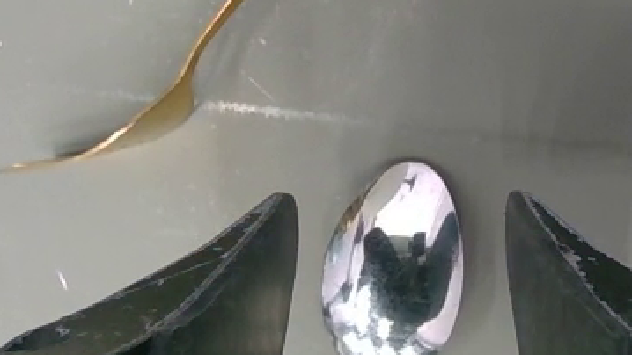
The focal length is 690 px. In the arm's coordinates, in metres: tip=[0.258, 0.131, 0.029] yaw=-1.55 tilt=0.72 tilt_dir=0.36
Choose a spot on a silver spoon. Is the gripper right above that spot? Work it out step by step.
Silver spoon: at (395, 264)
Spot straight below the gripper: (419, 185)
Error right in the picture: about -0.004 m
Error up in the picture: about -0.019 m
Picture right, in the arm's axes = (cos(yaw), sin(yaw)) = (cos(-1.55), sin(-1.55)) = (0.021, -1.000)
Picture up, in the arm's axes = (-sin(yaw), cos(yaw)) = (1.000, 0.021)
Move = error right * picture right + error up * picture up = -0.004 * (0.021, -1.000) + (-0.019) * (1.000, 0.021) = (-0.019, 0.004) m
Target = tip + move = (0.258, 0.131) + (-0.019, 0.004) = (0.239, 0.135) m
Length of the move = sqrt((-0.019)^2 + 0.004^2) = 0.019 m
Lined up (within 0.02 m)? 0.019 < 0.02, so yes
